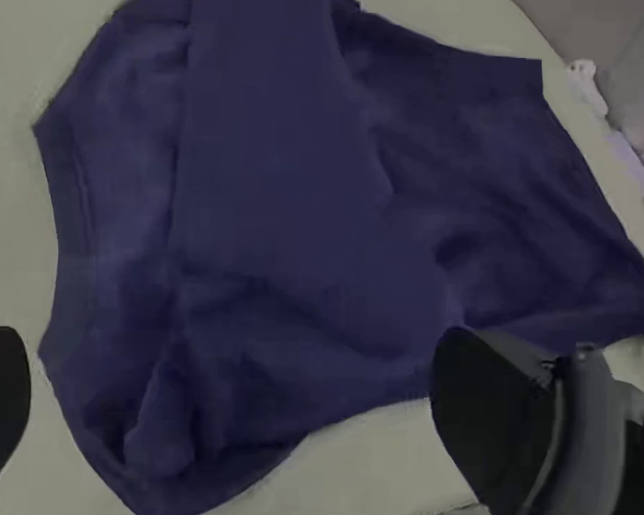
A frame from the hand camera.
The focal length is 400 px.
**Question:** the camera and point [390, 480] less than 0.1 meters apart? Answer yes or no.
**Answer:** no

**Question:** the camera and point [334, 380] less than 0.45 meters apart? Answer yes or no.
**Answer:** yes

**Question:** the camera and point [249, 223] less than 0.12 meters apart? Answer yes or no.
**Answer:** no

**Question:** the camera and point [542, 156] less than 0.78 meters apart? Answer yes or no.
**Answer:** yes

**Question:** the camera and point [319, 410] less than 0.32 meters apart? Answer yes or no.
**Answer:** yes

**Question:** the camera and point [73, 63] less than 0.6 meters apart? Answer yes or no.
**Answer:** yes

